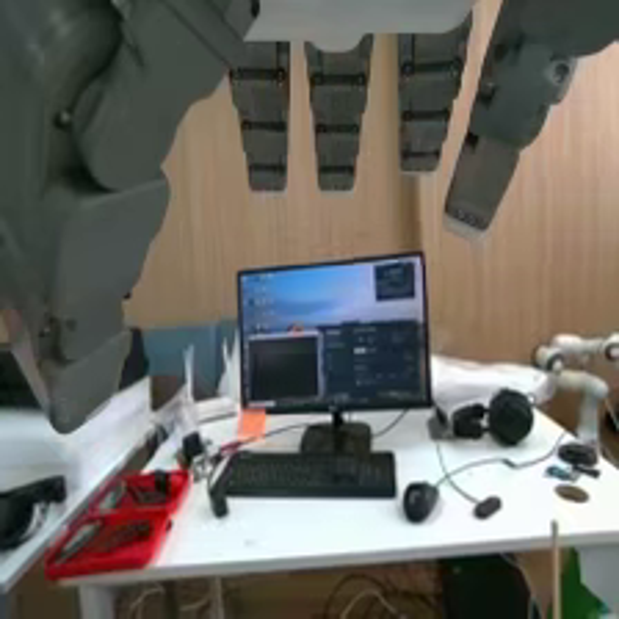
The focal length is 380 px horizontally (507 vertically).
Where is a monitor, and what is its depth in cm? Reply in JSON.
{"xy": [332, 338], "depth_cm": 108.1}
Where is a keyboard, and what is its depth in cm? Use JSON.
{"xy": [277, 476], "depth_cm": 93.9}
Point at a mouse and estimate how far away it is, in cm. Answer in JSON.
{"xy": [421, 498], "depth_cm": 77.8}
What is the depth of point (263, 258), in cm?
275.0
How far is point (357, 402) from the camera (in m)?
1.06
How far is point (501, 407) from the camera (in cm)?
99.6
